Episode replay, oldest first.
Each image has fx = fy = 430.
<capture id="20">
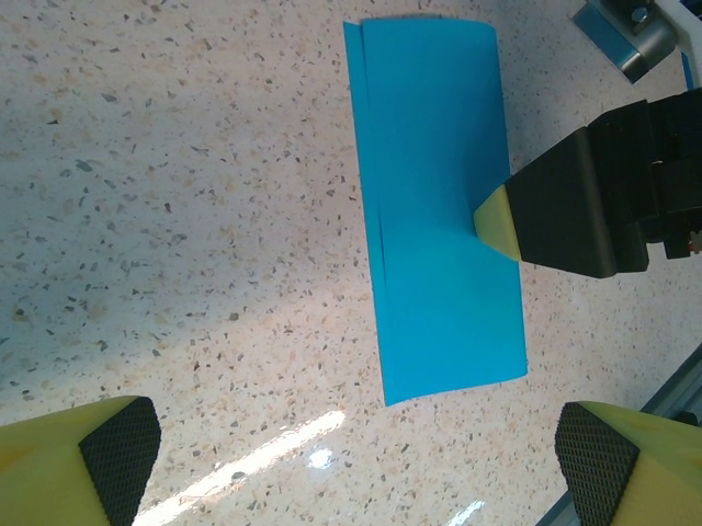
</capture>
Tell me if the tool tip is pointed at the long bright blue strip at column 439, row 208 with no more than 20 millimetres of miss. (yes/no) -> no
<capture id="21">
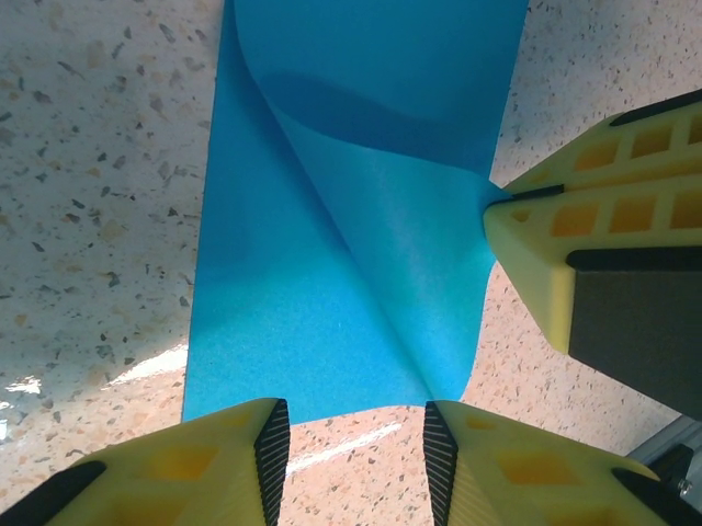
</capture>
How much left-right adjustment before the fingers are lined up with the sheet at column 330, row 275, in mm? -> 8 left
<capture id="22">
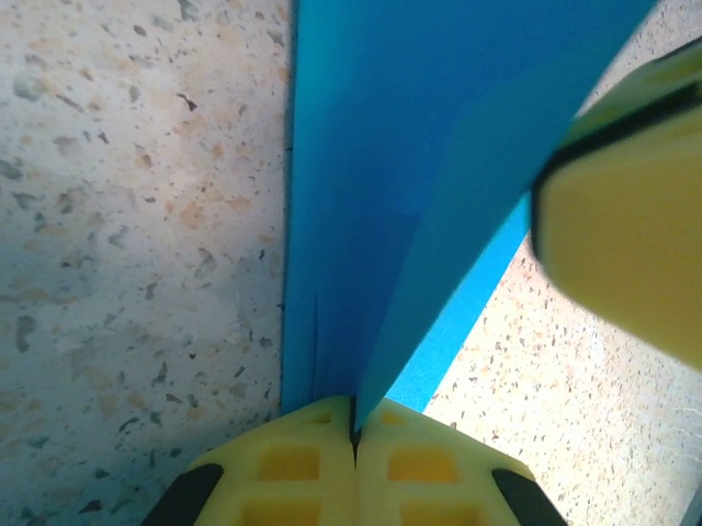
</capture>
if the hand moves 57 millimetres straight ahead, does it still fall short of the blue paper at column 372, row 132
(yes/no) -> no
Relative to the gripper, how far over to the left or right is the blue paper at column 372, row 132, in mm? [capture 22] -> 3 right
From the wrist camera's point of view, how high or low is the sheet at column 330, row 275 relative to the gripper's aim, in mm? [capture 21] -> 11 up
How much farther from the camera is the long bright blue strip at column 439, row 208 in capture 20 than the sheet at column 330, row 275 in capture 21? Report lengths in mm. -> 105
